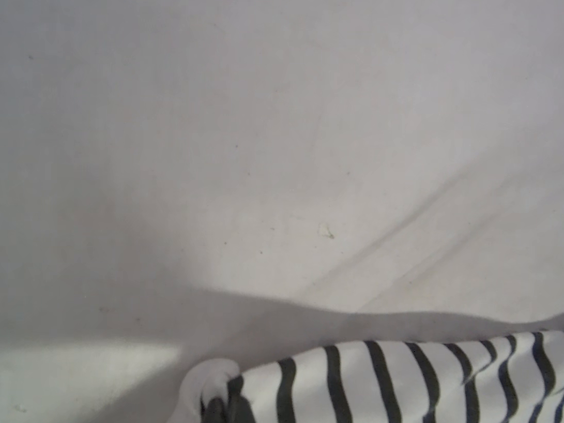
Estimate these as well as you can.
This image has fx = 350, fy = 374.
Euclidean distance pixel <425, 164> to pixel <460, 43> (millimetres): 36
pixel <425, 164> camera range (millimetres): 125
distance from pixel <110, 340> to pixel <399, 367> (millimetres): 99
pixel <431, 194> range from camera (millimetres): 129
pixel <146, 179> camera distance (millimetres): 89
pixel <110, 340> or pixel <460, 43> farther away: pixel <460, 43>
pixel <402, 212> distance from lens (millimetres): 126
